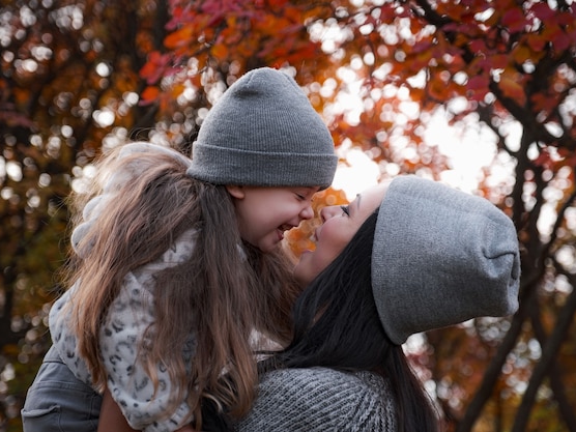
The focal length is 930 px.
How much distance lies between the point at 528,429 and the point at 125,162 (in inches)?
243

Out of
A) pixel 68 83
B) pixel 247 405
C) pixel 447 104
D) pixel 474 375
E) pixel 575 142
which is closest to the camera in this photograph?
pixel 247 405

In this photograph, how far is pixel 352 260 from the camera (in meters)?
2.74

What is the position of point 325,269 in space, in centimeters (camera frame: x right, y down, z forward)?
(11, 16, 279)

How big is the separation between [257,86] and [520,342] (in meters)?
5.96

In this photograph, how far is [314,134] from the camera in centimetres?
264

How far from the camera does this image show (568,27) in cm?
354

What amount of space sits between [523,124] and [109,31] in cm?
317

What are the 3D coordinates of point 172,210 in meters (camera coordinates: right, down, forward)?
(-0.31, -0.01, 2.52)

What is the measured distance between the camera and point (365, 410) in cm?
257

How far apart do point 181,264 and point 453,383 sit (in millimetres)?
5894

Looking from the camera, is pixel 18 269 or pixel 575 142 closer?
pixel 575 142

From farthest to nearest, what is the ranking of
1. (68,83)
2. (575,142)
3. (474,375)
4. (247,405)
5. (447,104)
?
1. (474,375)
2. (68,83)
3. (447,104)
4. (575,142)
5. (247,405)

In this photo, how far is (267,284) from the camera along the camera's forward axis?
9.78ft

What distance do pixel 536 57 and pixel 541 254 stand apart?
3.54 ft

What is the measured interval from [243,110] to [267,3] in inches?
66.7

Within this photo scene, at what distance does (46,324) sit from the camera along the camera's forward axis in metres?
5.22

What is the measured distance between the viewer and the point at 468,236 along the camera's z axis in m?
2.56

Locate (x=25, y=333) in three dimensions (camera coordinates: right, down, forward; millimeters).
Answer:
(-1604, 715, 5667)

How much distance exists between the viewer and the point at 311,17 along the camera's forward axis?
4270 millimetres

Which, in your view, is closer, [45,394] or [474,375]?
[45,394]

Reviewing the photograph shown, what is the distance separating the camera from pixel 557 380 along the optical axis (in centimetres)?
516
